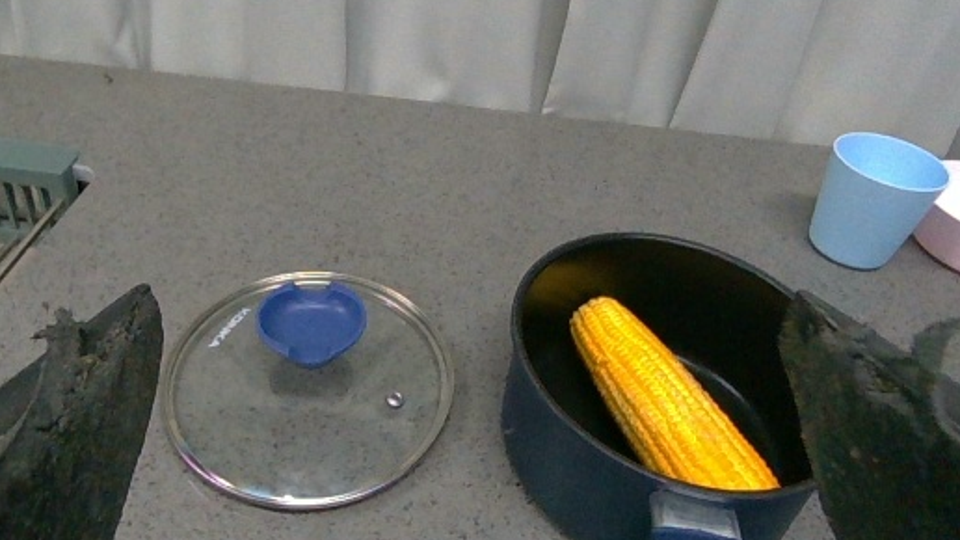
**Question:** First claim: the cup at (x=884, y=183) is closer to the camera than the corn at (x=681, y=434). Second claim: the corn at (x=681, y=434) is closer to the camera than the cup at (x=884, y=183). Which should be rejected, the first claim or the second claim?
**Answer:** The first claim

**Question:** Sweeping your eyes across the image from left to right, which do you reach first, the cup at (x=884, y=183) or the corn at (x=681, y=434)?
**Answer:** The corn

**Question:** Answer false or true: the cup at (x=884, y=183) is to the left of the corn at (x=681, y=434).
**Answer:** False

**Question:** Sorting by position in the frame with the highest in the image listed first, which of the cup at (x=884, y=183) or the corn at (x=681, y=434) comes first?
**Answer:** The cup

**Question:** To push the pot at (x=709, y=304) off the farther of the photo's left and right edges, which side of it do I poke, left or right?
**Answer:** Right

